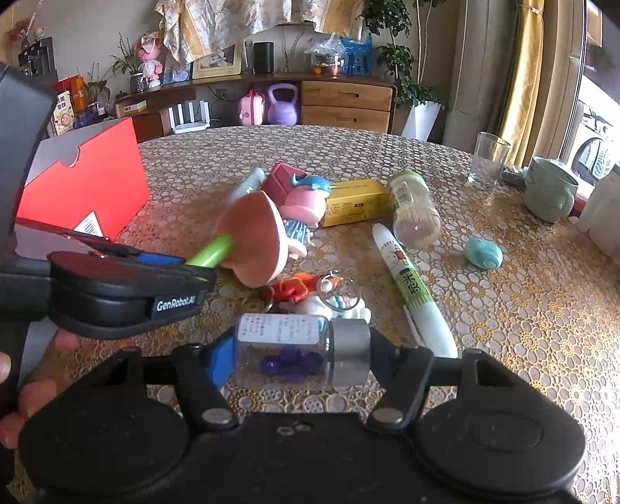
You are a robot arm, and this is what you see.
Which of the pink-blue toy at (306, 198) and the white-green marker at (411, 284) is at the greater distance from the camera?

the pink-blue toy

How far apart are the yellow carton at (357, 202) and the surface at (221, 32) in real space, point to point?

1797 mm

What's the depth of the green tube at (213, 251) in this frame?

212 mm

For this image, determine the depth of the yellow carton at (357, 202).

271 mm

